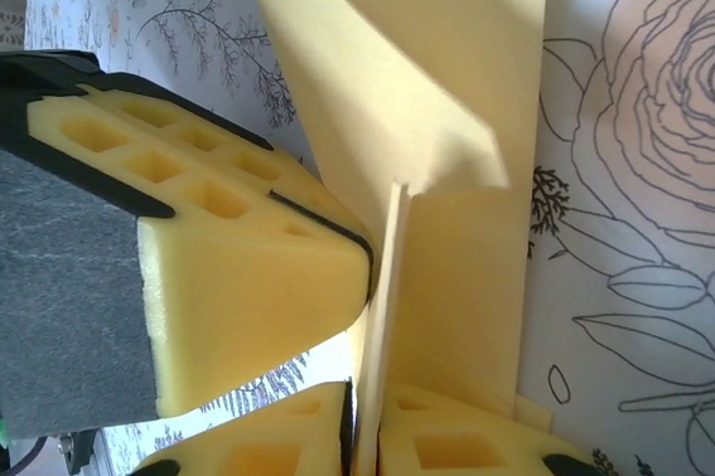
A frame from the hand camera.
For the fingers to point right at the paper located at (452, 64), the wrist-cam view says move up.
From the viewpoint of this photo, the paper located at (452, 64) is 3 in away.
Relative to my fingers, the paper located at (452, 64) is on my right.
